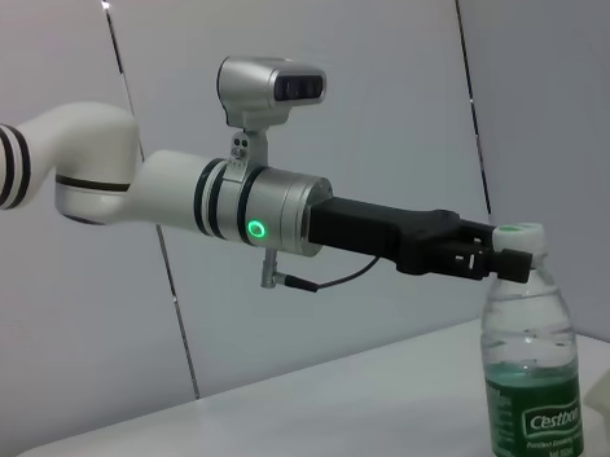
Could you tell me how far apart point (26, 234) and point (474, 175) really are? Report lengths in cm. Roughly is fine. Answer: 53 centimeters.
If I'm looking through this camera, how far away is point (474, 175)? Report lengths in cm. Roughly is fine. Answer: 99 centimeters.
Point (119, 192) from point (16, 117), distance? Report lengths in cm. Roughly is fine. Answer: 31 centimeters.
What's the distance from my viewpoint to point (8, 342)? Report lengths in cm. Roughly is fine. Answer: 86 centimeters.
How far does point (16, 117) lie from the point of view of this shot? Report lengths in cm. Roughly is fine. Answer: 85 centimeters.
Work out how far point (8, 342) is from point (415, 408). Report lengths in cm. Roughly is fine. Answer: 44 centimeters.
So how far away from us is point (26, 234) in this picture? Report lengths in cm. Roughly is fine. Answer: 86 centimeters.
Could you figure out which of point (415, 408) and point (547, 190) is farther away? Answer: Point (547, 190).
